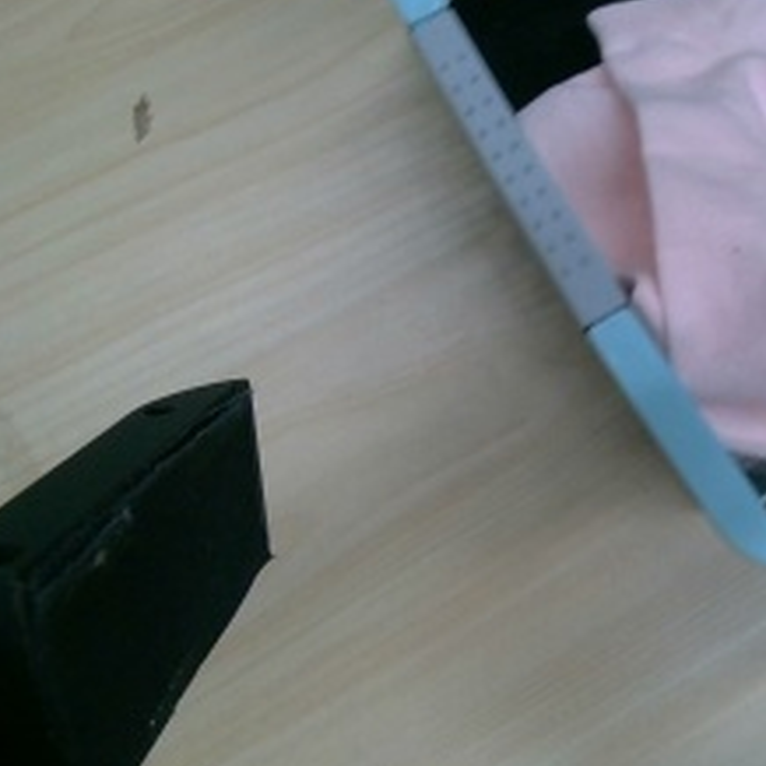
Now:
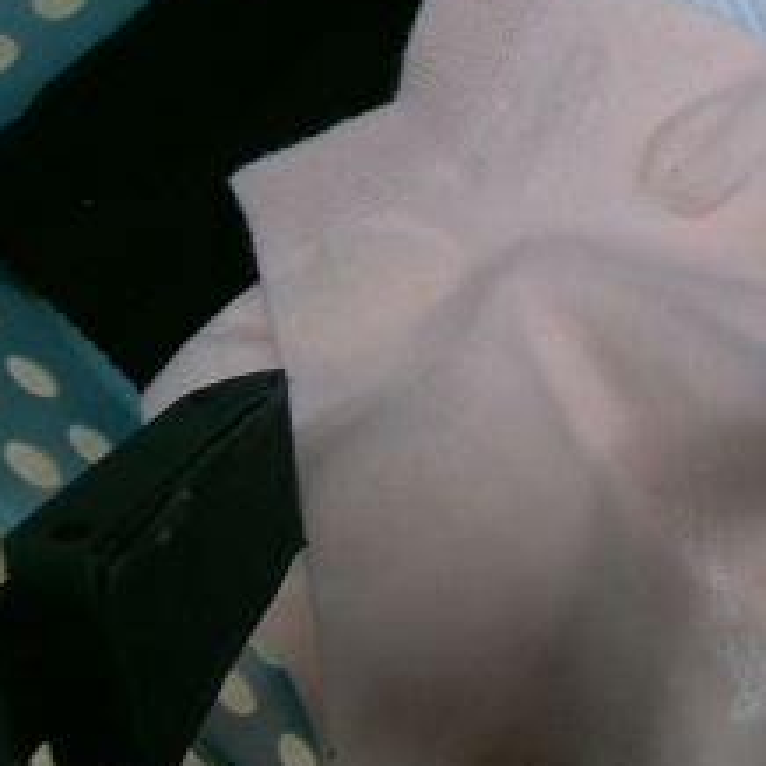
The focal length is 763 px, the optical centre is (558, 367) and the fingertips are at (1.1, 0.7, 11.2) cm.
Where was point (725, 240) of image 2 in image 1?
out of view
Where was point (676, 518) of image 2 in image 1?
out of view
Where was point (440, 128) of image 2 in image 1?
out of view
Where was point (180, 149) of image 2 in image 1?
[562, 1]
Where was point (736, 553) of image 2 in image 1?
out of view
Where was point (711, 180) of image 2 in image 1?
out of view
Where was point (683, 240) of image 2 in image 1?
out of view
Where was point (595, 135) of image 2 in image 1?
out of view
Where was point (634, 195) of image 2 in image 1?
out of view
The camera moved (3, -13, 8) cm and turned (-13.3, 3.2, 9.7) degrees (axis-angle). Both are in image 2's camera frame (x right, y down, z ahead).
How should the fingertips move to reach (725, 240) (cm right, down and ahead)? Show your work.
In image 1: out of view, so can't triangulate
Depth ≈ 12.4 cm
Right of the camera = (x − centre x) × depth ÷ focal length = (725 − 558) × 12.4 ÷ 763 = 2.7 cm
Down from the camera = (y − centre y) × depth ÷ focal length = (240 − 367) × 12.4 ÷ 763 = -2.1 cm
From the fingertips = (right, down, depth) − fingertips = (2.7, -2.1, 12.4) − (1.1, 0.7, 11.2) = (1.6, -2.8, 1.2) cm
If I closed now, would that point be between the fingertips? no
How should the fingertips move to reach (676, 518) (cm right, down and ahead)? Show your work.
In image 1: out of view, so can't triangulate
Depth ≈ 10.6 cm
Right of the camera = (x − centre x) × depth ÷ focal length = (676 − 558) × 10.6 ÷ 763 = 1.6 cm
Down from the camera = (y − centre y) × depth ÷ focal length = (518 − 367) × 10.6 ÷ 763 = 2.1 cm
From the fingertips = (right, down, depth) − fingertips = (1.6, 2.1, 10.6) − (1.1, 0.7, 11.2) = (0.5, 1.4, -0.6) cm
If I closed now, would that point be between the fingertips? maybe
